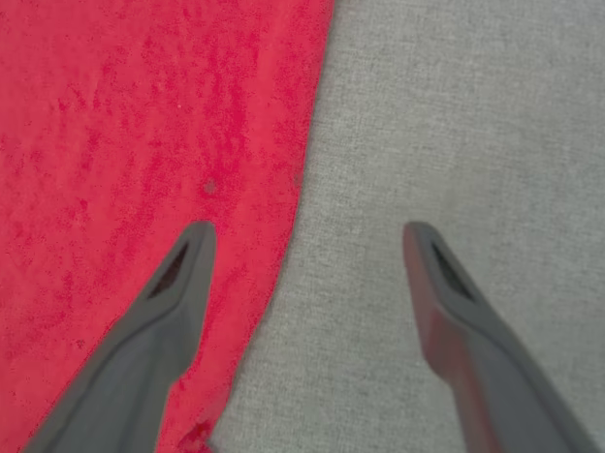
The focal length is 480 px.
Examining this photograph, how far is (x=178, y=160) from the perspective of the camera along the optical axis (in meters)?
0.21

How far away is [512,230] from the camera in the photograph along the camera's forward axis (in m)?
0.20

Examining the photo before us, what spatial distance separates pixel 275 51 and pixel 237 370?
0.14 metres

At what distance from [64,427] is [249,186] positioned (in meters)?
0.15

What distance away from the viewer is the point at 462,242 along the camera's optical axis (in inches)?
7.99

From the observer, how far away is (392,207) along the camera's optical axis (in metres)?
0.21

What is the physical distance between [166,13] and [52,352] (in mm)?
167

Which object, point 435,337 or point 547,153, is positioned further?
point 547,153

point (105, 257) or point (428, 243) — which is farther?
point (105, 257)

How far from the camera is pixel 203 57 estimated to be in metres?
0.22

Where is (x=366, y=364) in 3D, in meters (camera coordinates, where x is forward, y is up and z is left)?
(0.198, -0.057, -0.026)

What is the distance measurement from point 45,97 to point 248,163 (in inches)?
4.15

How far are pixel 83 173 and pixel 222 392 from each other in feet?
0.38

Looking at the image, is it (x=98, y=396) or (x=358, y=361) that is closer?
(x=98, y=396)

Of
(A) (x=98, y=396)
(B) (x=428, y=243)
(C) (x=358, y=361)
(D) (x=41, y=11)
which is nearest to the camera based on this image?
(A) (x=98, y=396)

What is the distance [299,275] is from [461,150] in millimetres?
91

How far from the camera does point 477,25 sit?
220 millimetres

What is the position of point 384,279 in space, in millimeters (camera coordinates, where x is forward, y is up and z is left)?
(202, -22, -35)

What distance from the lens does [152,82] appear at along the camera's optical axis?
220 millimetres

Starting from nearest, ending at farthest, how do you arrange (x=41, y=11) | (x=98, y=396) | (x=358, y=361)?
(x=98, y=396) < (x=358, y=361) < (x=41, y=11)

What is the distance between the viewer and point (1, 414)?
0.20 m

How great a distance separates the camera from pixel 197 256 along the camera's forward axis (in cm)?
9.5

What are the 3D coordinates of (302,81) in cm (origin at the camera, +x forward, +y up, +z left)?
(21.5, 6.7, 0.0)
